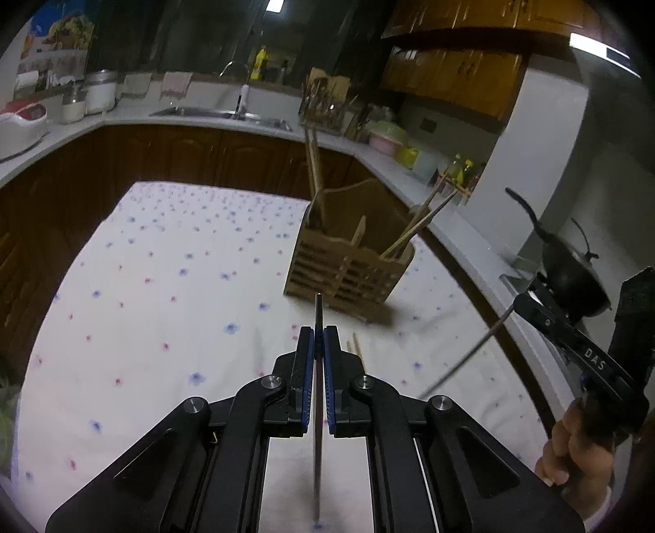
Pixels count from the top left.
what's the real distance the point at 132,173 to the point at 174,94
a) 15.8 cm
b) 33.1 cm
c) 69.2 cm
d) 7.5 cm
c

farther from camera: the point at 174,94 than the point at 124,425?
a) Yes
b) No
a

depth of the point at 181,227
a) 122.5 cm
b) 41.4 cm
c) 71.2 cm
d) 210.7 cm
b

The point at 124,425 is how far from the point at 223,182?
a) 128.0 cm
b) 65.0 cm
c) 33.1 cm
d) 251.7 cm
a

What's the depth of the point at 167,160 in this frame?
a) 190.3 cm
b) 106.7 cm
b

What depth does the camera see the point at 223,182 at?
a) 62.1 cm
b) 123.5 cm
b

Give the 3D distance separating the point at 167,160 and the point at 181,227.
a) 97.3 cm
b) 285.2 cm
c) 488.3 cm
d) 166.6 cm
a

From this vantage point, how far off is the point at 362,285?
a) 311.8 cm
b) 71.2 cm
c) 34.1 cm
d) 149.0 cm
c

